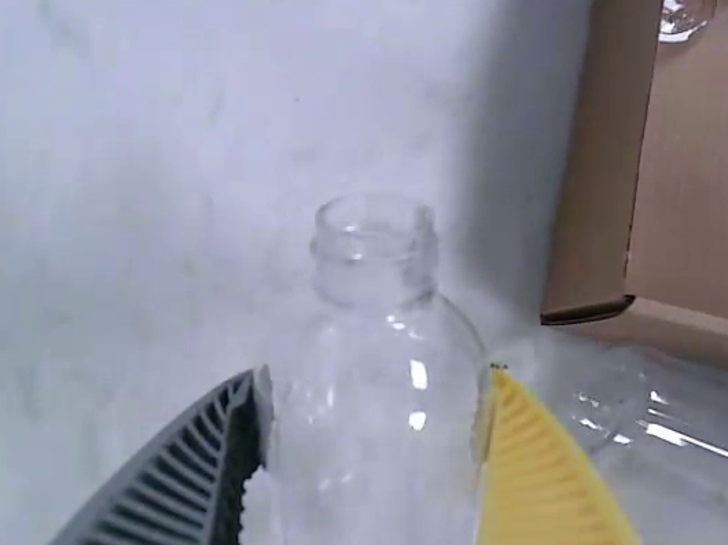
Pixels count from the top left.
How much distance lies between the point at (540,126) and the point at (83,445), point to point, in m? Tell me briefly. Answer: About 0.182 m.
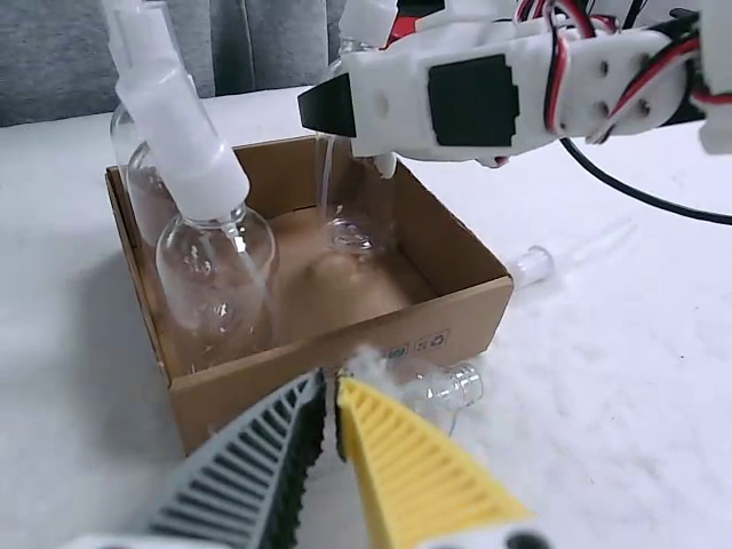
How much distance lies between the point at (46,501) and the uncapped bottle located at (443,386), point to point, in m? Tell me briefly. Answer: About 0.170 m.
